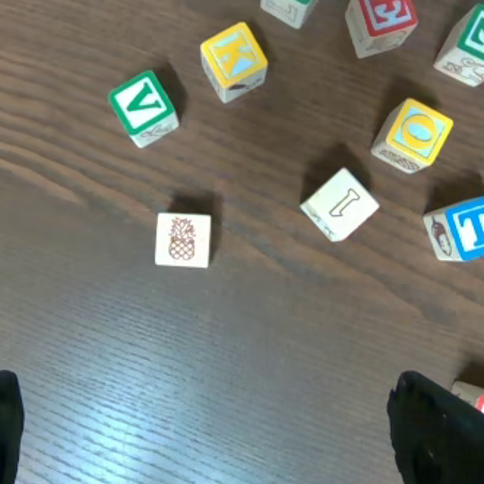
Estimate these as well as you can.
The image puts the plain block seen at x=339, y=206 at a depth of 10.5 inches.
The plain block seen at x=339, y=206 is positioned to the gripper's right.
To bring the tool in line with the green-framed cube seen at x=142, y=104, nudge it left.
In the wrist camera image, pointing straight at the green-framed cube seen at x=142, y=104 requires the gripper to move up.
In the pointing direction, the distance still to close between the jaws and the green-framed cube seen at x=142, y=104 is 8.2 inches.
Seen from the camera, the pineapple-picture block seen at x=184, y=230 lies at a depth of 10.6 inches.
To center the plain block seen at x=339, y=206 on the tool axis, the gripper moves 3.0 inches to the right and 1.3 inches down.
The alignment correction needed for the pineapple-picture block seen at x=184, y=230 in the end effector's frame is 0.4 inches to the left and 1.8 inches down.
